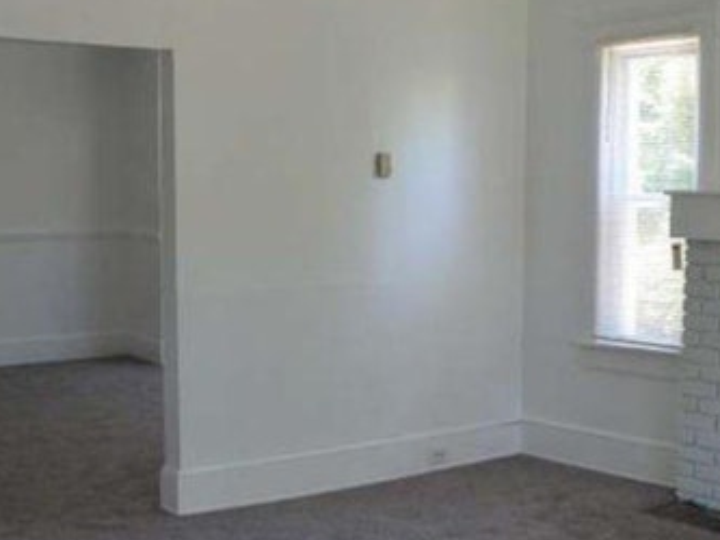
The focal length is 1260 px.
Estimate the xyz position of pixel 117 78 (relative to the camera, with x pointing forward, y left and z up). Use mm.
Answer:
(9206, 1732, 1372)

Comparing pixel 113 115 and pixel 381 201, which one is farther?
pixel 113 115

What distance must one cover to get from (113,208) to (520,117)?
4.18 meters

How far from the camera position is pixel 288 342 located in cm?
537

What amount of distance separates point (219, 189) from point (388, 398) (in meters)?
1.29

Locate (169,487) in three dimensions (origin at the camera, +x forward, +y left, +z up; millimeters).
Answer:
(5138, 769, -881)

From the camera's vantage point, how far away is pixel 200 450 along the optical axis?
5.13 meters

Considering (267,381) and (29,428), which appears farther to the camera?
(29,428)

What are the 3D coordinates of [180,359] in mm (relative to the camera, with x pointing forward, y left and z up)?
(5089, 716, -360)

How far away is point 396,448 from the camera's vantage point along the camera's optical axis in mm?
5737

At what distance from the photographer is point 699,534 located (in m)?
4.77

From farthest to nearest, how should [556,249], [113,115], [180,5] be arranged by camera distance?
[113,115]
[556,249]
[180,5]

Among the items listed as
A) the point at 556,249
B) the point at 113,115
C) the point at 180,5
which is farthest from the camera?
the point at 113,115

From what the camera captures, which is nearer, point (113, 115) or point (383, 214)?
point (383, 214)

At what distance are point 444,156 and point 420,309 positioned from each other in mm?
720

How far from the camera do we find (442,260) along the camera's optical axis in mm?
5877

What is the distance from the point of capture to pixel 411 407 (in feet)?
19.1

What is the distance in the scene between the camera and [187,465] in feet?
16.8

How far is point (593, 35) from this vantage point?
18.6 ft

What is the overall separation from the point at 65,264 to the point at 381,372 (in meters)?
4.14

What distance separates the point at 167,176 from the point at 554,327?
205cm

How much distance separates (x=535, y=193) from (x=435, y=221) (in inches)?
21.8

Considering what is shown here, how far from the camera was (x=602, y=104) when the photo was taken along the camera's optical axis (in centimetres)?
567
